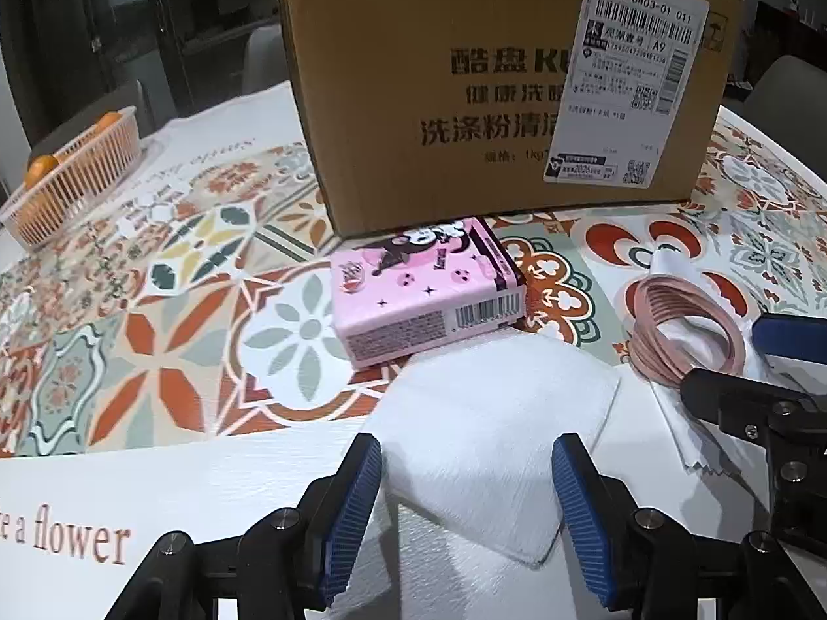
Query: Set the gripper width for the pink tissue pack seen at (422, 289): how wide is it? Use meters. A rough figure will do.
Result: about 0.07 meters
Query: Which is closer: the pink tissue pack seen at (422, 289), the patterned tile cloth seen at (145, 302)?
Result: the pink tissue pack
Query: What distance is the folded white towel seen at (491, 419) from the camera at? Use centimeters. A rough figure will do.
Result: about 14 centimeters
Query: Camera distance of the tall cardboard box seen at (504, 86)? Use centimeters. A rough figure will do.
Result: about 15 centimeters
